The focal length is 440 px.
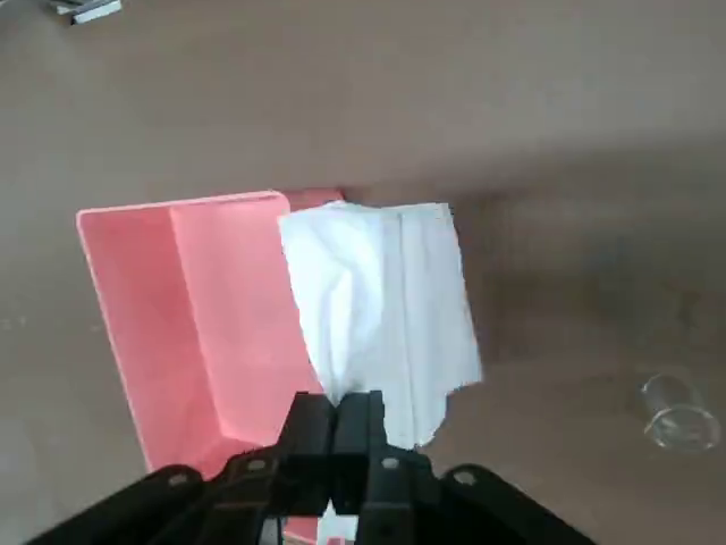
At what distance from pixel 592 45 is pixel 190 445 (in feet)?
1.836

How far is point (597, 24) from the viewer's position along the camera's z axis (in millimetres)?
290

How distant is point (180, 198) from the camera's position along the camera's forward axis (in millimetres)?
483

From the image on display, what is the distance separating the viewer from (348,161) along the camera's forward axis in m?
0.391

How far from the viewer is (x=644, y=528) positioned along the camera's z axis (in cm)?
37.6

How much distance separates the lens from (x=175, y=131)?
0.460 meters

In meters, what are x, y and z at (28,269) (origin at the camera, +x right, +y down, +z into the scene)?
(-0.500, -0.011, 0.644)

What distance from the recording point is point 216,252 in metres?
0.482

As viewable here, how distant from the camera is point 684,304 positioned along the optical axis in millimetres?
316

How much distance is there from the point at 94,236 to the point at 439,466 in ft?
1.335

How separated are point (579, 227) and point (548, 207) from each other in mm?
27

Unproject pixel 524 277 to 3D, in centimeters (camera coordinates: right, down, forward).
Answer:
(12.9, 0.0, 35.7)

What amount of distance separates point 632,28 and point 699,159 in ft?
0.316

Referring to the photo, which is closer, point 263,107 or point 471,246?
point 471,246

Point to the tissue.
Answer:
[379,305]

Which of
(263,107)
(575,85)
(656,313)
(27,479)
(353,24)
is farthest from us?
(27,479)

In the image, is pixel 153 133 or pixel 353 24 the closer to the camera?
pixel 353 24

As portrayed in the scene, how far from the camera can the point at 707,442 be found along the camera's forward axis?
337 millimetres
